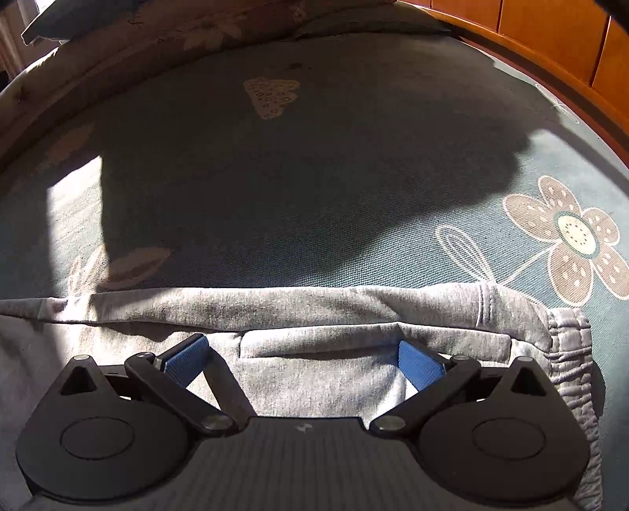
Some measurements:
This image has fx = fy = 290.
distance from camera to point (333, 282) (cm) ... 17.4
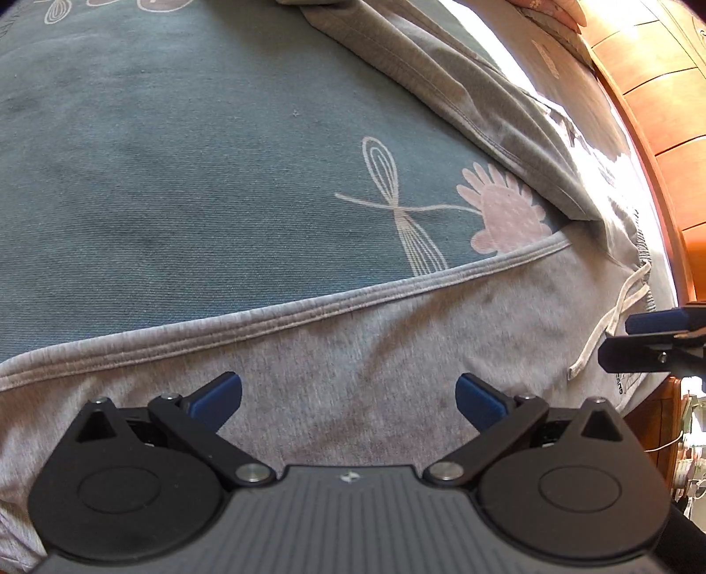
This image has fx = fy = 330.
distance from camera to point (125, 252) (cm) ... 15.3
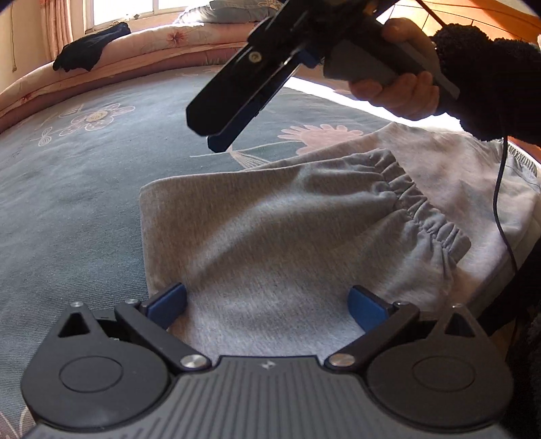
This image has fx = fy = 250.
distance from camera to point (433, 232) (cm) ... 15.9
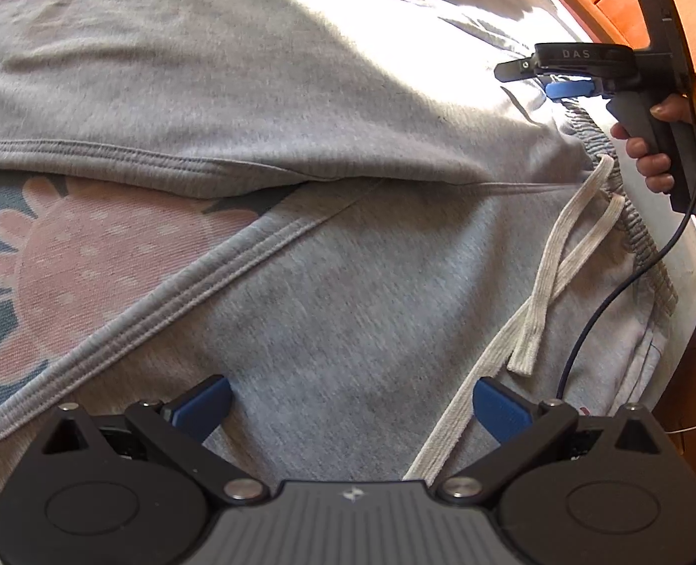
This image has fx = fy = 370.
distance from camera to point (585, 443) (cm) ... 7.8
